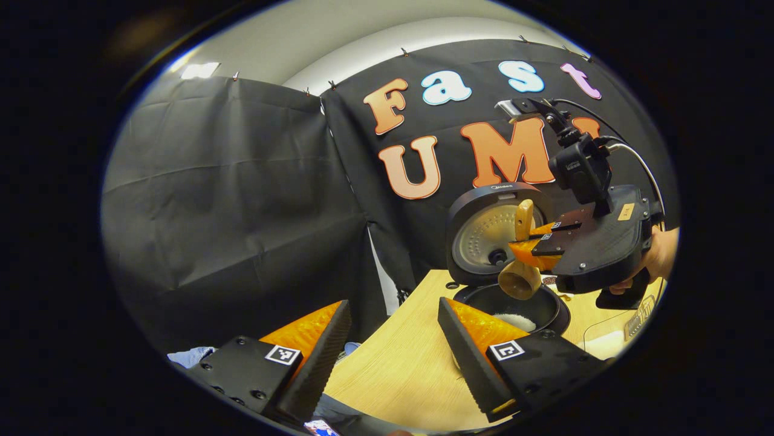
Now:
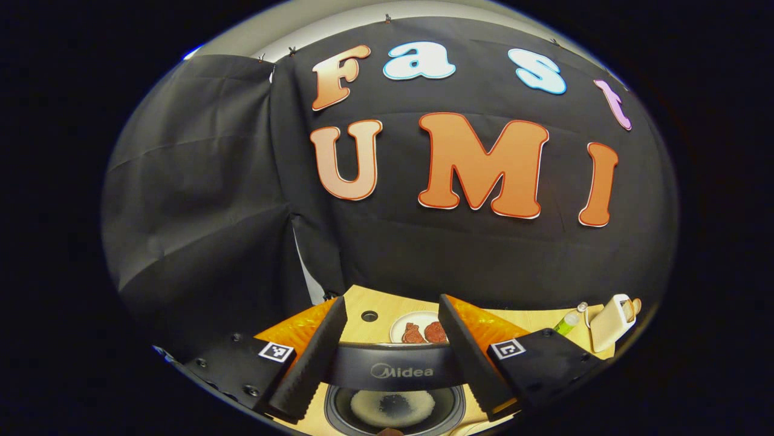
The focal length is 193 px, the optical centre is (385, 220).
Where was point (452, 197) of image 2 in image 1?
[495, 178]
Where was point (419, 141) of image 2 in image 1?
[464, 145]
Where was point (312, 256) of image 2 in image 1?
[387, 257]
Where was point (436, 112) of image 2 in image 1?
[470, 123]
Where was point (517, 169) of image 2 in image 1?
[532, 150]
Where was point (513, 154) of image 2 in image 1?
[526, 141]
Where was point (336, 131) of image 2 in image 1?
[401, 148]
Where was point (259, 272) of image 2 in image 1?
[346, 270]
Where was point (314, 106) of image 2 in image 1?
[377, 131]
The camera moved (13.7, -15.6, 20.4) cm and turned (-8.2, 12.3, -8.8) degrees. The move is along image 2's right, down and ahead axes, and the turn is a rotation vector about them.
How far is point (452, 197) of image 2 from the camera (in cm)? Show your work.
Same point in image 1: (495, 178)
Lens distortion: too large to triangulate
Depth ≈ 50.8 cm
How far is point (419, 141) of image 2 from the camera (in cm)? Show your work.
Same point in image 1: (464, 145)
Lens distortion: too large to triangulate
Depth ≈ 49.7 cm
